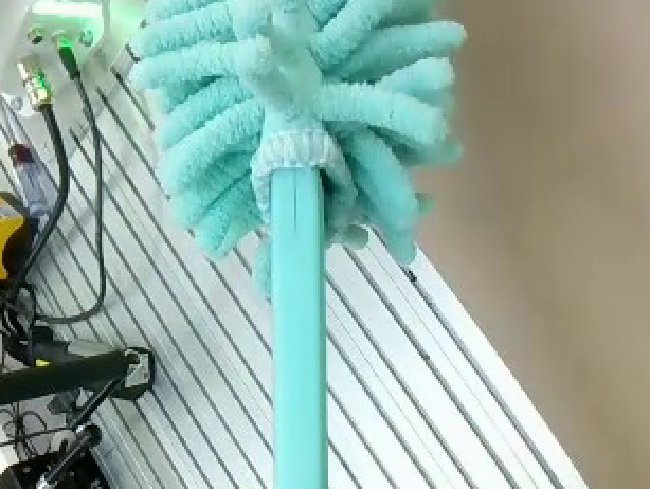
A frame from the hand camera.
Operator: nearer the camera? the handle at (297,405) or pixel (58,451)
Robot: handle at (297,405)
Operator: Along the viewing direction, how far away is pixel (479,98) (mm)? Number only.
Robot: 403
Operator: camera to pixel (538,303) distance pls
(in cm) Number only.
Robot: 39.1
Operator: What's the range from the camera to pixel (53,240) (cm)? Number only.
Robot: 81.2
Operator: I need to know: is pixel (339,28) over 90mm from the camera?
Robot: Yes.
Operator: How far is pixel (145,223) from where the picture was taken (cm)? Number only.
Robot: 73.6
